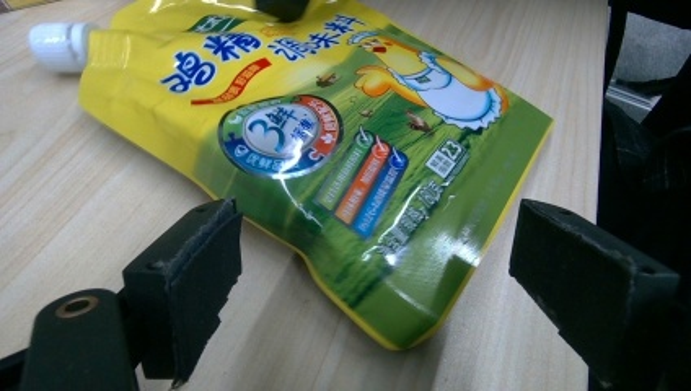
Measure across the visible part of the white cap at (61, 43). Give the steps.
Physical size: about 2.0 cm
Edges: (61, 23), (61, 72)
Size in the image = 72 - 23 = 49 px
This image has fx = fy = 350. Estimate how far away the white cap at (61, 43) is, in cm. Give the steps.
Depth = focal length * physical size / size in the image = 350 * 2.0 / 49 = 14.3 cm
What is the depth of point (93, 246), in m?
0.124
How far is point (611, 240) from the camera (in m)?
0.069
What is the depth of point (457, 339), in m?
0.121
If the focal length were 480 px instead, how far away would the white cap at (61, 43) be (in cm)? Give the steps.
Depth = focal length * physical size / size in the image = 480 * 2.0 / 49 = 19.6 cm
